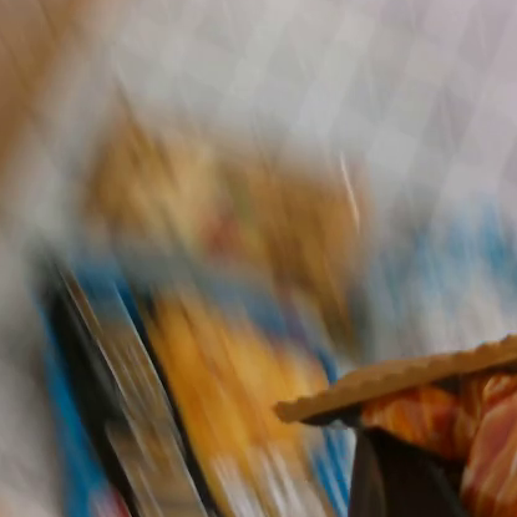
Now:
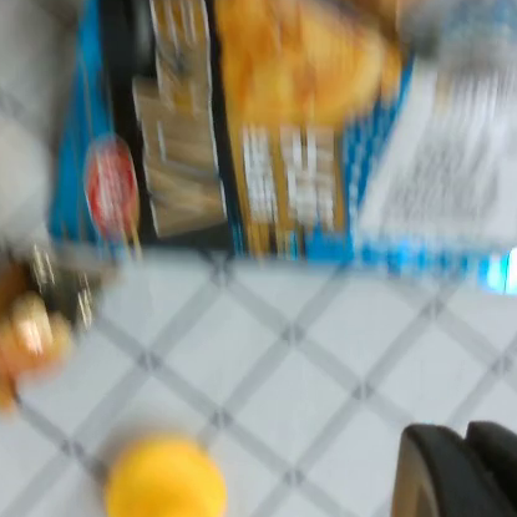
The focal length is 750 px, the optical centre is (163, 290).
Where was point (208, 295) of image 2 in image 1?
out of view
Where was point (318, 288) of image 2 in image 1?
out of view
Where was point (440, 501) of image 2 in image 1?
on the gripper
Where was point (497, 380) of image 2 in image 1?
out of view
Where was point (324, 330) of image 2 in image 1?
out of view
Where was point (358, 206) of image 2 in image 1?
out of view
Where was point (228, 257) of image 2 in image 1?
out of view
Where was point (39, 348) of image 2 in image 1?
out of view
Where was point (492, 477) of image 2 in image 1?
on the gripper
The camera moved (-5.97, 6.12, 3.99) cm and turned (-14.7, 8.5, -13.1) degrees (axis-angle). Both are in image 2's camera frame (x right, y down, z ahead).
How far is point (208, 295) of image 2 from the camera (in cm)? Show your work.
Match in image 1: out of view, so can't triangulate
Depth ~ 34.5 cm
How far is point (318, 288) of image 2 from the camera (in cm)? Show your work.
Match in image 1: out of view, so can't triangulate
Depth ~ 35.0 cm
